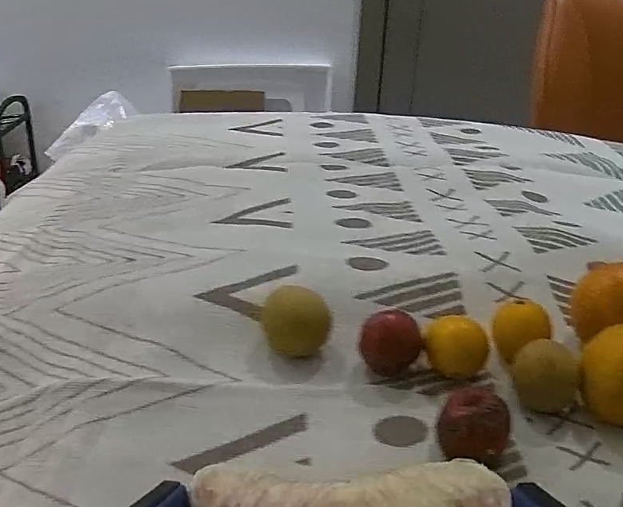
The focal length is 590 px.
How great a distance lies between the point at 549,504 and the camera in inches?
4.53

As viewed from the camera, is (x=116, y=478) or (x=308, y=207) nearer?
(x=116, y=478)

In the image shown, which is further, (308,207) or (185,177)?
(185,177)

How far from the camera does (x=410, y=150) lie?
16.65 inches

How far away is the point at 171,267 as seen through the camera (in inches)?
10.39

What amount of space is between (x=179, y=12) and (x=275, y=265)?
4.936ft

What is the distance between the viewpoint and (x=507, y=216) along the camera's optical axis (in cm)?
32.1

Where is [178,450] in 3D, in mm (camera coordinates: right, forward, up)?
(-42, 175, -60)

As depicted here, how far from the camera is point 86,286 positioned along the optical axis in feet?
0.827

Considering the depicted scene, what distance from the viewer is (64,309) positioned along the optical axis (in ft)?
0.776

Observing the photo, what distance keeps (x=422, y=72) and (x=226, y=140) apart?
131.5 centimetres

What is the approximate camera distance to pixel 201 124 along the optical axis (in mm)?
475

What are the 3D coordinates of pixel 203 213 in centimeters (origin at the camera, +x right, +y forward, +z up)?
(-5.9, 32.1, 2.3)

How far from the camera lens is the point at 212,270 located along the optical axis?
262mm

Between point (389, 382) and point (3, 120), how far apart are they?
1785mm

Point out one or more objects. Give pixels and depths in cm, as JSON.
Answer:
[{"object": "small red apple", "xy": [391, 342], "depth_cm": 20.5}, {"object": "patterned tablecloth", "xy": [57, 314], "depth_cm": 23.4}]

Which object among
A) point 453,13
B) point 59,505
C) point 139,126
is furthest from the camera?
point 453,13

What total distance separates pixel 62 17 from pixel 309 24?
722mm
